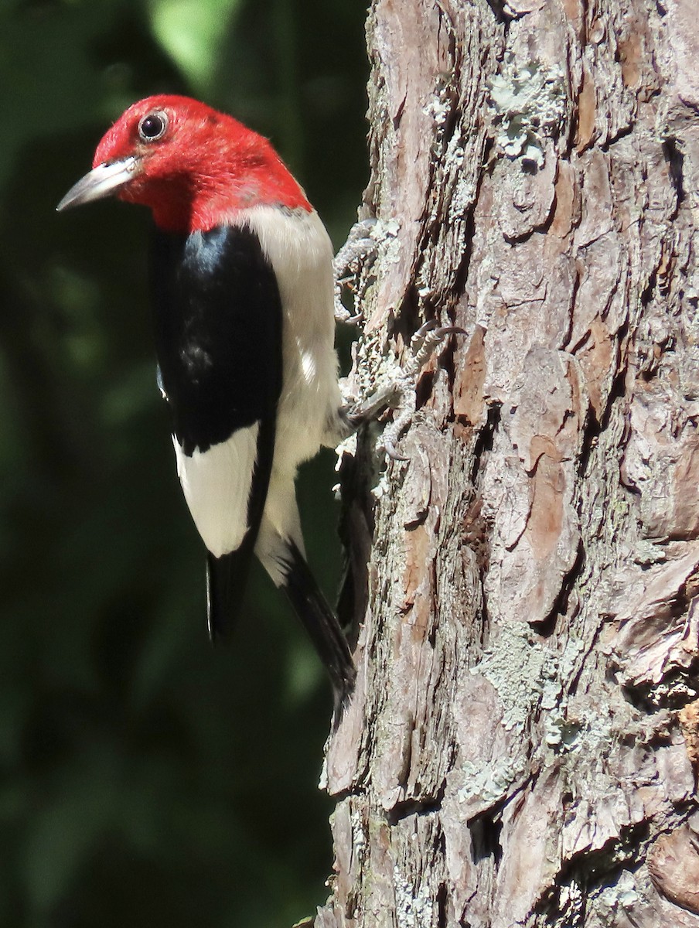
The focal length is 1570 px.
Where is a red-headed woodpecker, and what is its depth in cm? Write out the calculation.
Position in the image: (234, 342)
Edges: (188, 100), (336, 699)
Span in the image = √((336 - 188)² + (699 - 100)²) = 617 px
True span ≈ 19.0 cm
Distance from the camera = focal length · true span / span in the image = 1570 · 19.0 / 617 = 48.3 cm
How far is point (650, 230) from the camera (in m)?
0.357
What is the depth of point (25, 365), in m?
0.592
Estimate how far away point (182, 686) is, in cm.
51.3
